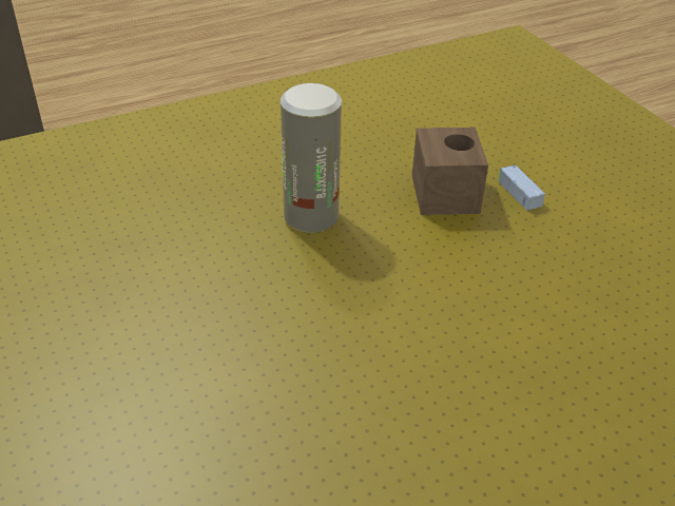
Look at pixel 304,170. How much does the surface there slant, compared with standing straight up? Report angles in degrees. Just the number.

0

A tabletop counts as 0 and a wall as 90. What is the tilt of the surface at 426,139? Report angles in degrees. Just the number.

1

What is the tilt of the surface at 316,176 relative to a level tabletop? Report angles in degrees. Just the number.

90

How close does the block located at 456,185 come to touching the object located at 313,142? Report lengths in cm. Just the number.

8.0

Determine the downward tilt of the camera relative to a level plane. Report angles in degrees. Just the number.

41

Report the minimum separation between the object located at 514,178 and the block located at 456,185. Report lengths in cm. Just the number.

2.9

